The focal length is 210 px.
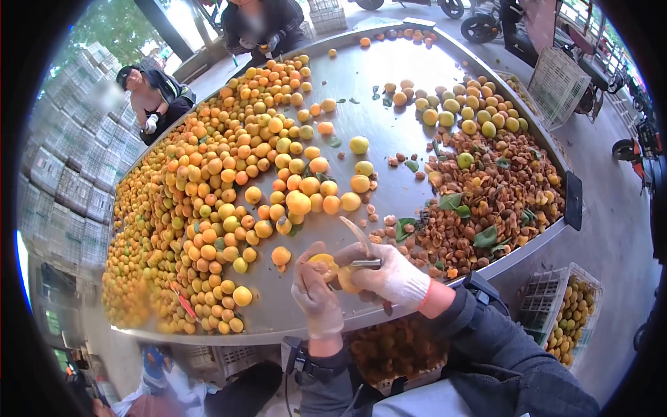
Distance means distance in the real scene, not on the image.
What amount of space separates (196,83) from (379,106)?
3131mm

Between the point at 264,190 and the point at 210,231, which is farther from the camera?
the point at 264,190

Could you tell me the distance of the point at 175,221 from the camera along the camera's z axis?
1.739ft

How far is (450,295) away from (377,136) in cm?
44.6

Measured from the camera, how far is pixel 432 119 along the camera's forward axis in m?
0.508

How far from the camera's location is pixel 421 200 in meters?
0.464

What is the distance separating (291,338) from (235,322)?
0.237 meters

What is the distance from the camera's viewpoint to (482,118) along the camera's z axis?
0.487 metres

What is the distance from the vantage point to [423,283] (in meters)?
0.262

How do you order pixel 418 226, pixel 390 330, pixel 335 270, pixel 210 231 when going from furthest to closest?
pixel 390 330
pixel 210 231
pixel 418 226
pixel 335 270

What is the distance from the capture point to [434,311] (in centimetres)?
25.8

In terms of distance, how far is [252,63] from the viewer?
3.471 ft

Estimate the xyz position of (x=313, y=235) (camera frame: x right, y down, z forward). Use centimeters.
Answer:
(-7.0, 5.9, 50.8)

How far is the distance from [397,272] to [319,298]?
0.108 meters

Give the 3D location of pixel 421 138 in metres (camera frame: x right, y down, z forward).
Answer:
(0.213, -0.196, 0.534)

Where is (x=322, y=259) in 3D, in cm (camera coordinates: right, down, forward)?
(-3.0, 6.9, 29.8)

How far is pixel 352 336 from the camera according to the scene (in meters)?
0.611

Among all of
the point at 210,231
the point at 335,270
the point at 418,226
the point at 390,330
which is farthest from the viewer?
the point at 390,330

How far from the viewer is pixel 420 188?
1.569 feet

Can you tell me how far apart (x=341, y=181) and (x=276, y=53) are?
1034 millimetres

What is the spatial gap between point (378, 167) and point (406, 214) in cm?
14.5

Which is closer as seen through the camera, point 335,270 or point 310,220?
point 335,270
